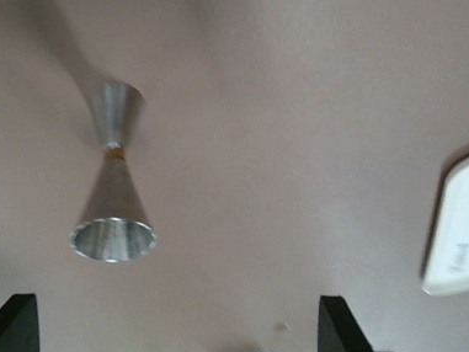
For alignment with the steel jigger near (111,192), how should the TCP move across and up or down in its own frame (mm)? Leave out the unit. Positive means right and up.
-46, 23

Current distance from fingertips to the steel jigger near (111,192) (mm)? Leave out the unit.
127

